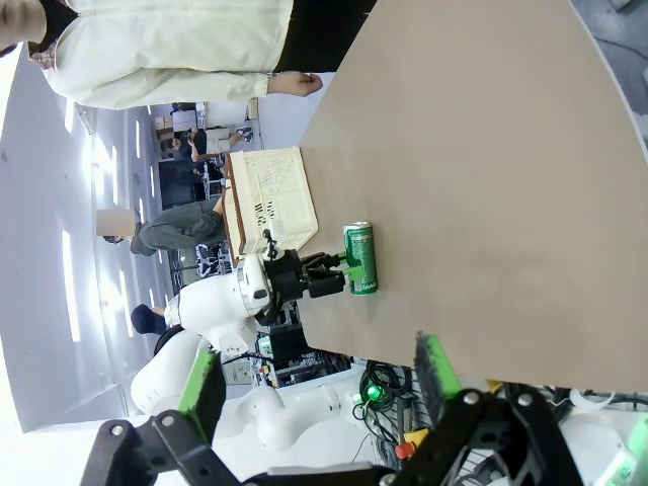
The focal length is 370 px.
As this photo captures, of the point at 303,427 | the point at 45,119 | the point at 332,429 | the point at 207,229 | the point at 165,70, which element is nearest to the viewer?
the point at 165,70

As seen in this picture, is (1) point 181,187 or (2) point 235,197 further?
(1) point 181,187

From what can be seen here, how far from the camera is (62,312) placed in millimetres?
2557

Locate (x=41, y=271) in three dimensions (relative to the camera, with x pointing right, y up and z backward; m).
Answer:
(-2.266, -0.163, -2.268)

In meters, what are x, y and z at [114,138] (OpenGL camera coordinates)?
(-3.303, 1.788, -4.865)

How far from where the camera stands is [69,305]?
273.7cm

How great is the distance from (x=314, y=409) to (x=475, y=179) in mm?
861

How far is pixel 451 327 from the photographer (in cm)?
49.3

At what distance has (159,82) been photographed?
2.546ft

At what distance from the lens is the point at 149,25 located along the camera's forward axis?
0.645 meters

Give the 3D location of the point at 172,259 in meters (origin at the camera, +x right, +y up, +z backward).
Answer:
(-2.504, -0.136, -5.630)

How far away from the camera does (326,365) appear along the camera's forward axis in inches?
145.72

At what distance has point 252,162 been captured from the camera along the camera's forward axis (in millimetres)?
926

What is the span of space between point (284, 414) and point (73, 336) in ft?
9.046

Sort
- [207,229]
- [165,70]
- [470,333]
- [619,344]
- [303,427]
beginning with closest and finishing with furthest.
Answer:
[619,344]
[470,333]
[165,70]
[303,427]
[207,229]

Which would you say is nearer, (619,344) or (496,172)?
(619,344)

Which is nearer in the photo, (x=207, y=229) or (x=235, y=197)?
(x=235, y=197)

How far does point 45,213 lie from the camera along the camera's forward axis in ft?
8.107

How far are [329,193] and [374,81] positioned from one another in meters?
0.324

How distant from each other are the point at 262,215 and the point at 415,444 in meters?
0.694

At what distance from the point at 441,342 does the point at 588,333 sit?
0.257m

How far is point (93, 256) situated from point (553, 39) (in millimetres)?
4661

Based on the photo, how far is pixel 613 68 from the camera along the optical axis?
21.2 centimetres
